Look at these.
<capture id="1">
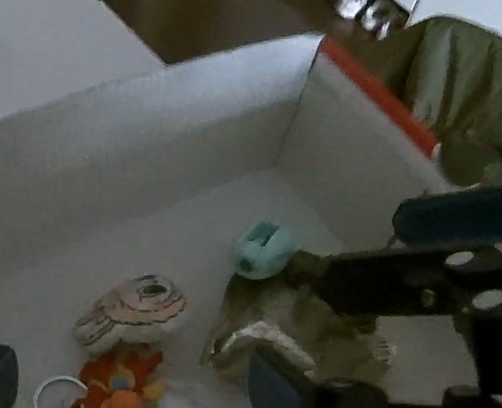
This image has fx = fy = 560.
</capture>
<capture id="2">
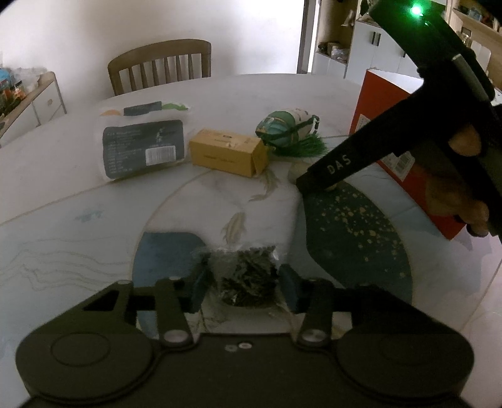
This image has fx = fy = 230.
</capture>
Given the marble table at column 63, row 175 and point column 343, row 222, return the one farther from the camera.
marble table at column 63, row 175
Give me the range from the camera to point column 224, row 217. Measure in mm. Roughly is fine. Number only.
204
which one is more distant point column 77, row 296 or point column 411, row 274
point column 411, row 274
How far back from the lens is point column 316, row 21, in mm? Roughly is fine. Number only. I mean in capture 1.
1762
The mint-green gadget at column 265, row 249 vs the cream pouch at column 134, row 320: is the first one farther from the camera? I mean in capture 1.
Yep.
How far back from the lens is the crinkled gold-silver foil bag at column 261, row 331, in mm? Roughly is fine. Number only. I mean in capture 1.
247
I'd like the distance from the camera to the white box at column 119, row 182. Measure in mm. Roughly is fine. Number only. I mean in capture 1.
271
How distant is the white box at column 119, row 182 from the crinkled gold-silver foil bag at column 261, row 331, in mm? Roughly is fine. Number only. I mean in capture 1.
101
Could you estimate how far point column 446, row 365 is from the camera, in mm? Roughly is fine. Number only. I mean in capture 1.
264
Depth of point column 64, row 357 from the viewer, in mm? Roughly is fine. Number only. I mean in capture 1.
234
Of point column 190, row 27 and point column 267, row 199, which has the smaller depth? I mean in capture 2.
point column 267, row 199
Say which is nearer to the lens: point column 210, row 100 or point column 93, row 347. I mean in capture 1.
point column 93, row 347
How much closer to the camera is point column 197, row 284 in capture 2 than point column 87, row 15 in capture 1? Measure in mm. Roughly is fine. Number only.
334
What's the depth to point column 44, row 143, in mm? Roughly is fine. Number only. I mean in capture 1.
222
